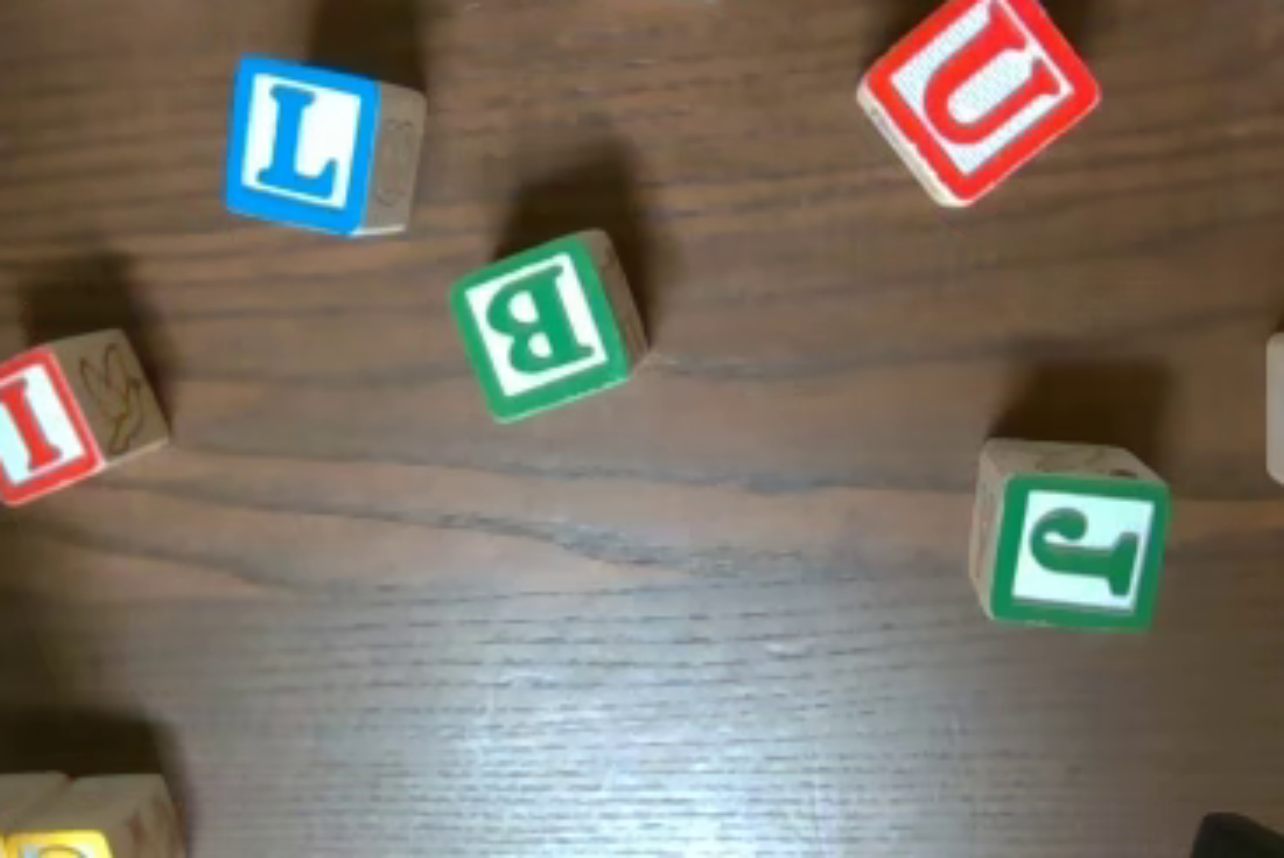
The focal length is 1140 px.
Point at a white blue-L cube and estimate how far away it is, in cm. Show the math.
Pixel: (323, 131)
Endpoints: (308, 229), (336, 74)
Apparent size = √((336 - 308)² + (229 - 74)²) = 158 px
Real size ≈ 3.0 cm
Distance = focal length × real size / apparent size = 1140 × 3.0 / 158 = 21.6 cm
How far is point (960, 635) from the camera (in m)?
0.26
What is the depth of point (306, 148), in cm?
22.4
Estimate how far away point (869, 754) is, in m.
0.27
